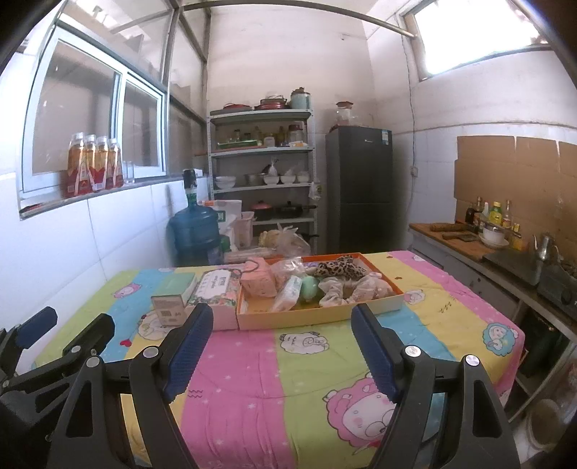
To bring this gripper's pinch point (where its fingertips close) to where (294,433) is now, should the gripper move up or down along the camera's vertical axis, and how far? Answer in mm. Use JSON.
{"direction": "down", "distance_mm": 164}

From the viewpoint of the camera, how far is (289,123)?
85.21 inches

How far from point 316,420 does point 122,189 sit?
2.844 feet

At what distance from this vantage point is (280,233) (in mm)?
1386

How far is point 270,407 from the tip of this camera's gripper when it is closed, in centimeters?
17.2

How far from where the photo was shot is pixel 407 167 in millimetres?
1862

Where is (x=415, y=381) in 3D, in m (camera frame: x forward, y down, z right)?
(0.056, 0.046, 0.045)

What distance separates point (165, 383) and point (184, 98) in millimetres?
2141

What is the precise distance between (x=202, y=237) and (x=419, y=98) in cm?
213.9

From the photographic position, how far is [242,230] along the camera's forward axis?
1584 millimetres

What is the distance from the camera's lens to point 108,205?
1.832 ft

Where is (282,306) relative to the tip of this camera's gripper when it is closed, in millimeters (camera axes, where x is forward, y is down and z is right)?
(229, 62, -4)

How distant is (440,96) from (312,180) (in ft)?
4.826

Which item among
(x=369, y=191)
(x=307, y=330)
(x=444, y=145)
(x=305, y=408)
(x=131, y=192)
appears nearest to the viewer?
(x=305, y=408)

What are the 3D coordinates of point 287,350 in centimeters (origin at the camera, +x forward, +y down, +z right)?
(30.3, 15.2, 0.5)

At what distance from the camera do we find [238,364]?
0.277 m

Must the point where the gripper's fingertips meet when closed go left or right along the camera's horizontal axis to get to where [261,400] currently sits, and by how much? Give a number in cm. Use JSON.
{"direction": "left", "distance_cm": 2.7}

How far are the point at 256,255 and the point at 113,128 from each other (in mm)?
944

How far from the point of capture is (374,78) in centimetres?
200.5

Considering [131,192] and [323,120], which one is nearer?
[131,192]

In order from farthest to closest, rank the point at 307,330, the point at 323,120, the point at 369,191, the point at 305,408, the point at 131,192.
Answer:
the point at 323,120
the point at 369,191
the point at 131,192
the point at 307,330
the point at 305,408

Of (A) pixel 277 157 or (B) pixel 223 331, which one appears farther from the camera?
(A) pixel 277 157

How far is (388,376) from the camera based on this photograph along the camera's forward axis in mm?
67

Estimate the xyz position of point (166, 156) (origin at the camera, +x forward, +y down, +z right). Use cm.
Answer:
(117.2, -56.7, -73.5)

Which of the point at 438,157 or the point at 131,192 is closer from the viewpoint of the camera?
the point at 131,192

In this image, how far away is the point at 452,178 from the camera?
1305 mm

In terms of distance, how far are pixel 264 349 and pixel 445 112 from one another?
1988 mm
